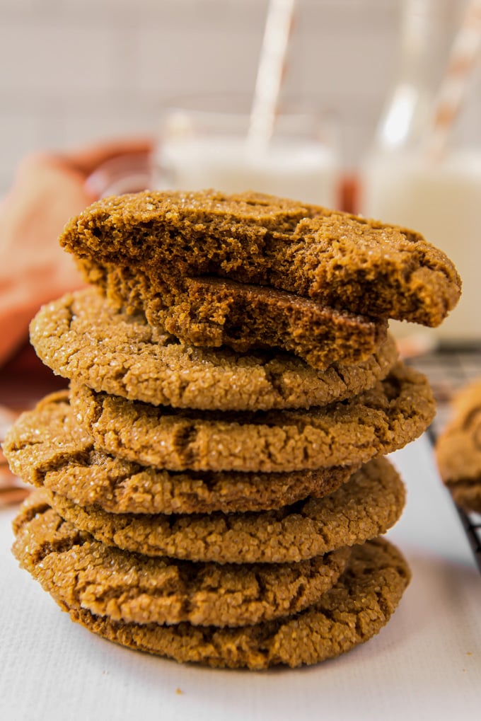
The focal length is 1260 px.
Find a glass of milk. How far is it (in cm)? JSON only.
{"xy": [242, 161], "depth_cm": 46.2}
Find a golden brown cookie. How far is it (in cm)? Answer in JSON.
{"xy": [259, 269], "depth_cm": 26.1}
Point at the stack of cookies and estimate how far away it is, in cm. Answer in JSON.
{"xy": [228, 426], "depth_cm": 25.3}
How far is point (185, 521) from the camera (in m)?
0.260
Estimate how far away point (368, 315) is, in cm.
25.1
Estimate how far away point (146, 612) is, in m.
0.255
